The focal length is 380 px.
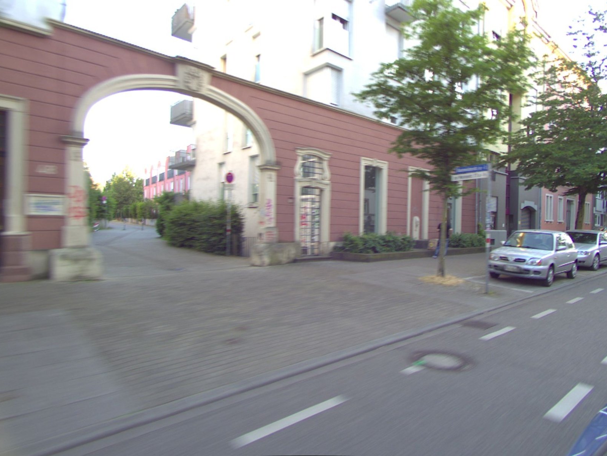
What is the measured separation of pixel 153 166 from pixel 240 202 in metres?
49.7

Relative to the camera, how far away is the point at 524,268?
9707 mm

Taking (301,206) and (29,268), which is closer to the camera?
(29,268)

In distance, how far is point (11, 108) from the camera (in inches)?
308

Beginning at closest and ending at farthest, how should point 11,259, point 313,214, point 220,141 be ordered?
point 11,259 → point 313,214 → point 220,141

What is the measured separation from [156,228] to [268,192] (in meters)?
15.6

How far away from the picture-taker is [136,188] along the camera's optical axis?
72079mm

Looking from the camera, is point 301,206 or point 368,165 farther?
point 368,165

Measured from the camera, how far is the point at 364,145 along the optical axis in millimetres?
14855

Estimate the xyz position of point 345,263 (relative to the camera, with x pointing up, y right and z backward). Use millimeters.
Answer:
(-1112, 1377, -12329)

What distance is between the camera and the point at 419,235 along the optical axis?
57.8ft

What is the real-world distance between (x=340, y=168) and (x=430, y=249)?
518cm

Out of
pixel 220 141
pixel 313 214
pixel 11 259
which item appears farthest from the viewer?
pixel 220 141

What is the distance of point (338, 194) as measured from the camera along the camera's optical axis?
46.1 ft

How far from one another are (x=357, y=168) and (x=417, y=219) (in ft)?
15.2

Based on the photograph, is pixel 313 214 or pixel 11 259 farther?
pixel 313 214

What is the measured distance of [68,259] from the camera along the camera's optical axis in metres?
8.28

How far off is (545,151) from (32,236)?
19.3 meters

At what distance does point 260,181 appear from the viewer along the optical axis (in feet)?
39.9

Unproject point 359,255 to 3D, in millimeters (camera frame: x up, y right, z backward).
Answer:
(-928, 1967, -13313)

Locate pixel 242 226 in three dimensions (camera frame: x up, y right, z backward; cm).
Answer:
(7, -248, -1532)

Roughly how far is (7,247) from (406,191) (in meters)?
14.1

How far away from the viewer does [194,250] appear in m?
16.0
